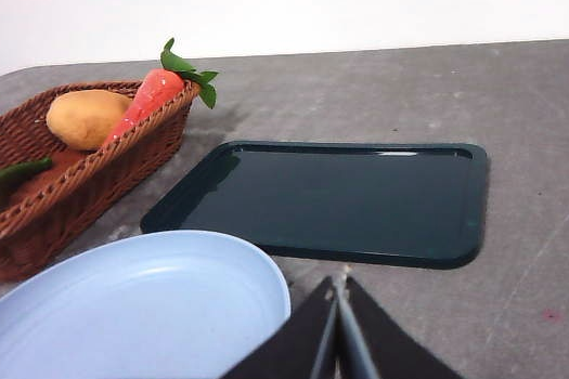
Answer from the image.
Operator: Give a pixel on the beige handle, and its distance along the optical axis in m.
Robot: This image doesn't seem to have a beige handle in it.
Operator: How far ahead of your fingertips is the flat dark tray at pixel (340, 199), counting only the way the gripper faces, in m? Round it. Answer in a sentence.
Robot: Measured along the approach axis, the fingertips are short of the flat dark tray at pixel (340, 199) by 0.25 m.
